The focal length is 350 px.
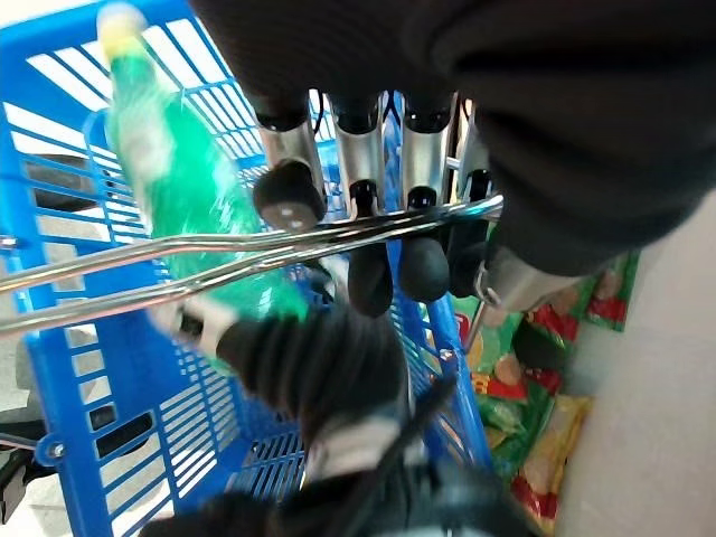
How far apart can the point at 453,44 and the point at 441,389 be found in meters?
0.17

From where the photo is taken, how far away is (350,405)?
18.4cm

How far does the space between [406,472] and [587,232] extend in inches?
4.91

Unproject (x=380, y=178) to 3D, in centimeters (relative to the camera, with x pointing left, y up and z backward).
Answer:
(-0.5, 3.8, -11.9)

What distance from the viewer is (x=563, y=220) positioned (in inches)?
2.49

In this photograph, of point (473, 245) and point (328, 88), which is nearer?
point (328, 88)

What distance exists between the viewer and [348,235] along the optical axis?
11.8cm

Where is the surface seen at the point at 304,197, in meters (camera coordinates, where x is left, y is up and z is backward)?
(0.018, 0.027, -0.103)

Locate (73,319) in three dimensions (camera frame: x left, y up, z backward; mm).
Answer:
(104, -11, -125)

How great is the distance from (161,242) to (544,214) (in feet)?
0.39

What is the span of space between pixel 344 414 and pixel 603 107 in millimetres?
168

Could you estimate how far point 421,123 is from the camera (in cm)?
10.4

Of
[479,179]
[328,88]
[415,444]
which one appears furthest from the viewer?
[415,444]

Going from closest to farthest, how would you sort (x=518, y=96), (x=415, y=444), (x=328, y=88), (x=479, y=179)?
(x=518, y=96) < (x=328, y=88) < (x=479, y=179) < (x=415, y=444)

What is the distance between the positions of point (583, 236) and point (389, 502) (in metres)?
0.12

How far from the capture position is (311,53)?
0.209ft

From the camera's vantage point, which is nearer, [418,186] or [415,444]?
[418,186]

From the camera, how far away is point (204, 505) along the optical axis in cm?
17.7

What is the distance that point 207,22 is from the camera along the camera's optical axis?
0.06 m

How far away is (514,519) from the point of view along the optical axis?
0.14 meters

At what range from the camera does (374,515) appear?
5.24 inches

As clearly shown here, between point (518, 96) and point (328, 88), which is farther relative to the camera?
point (328, 88)

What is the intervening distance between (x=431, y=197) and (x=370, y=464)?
0.12 m
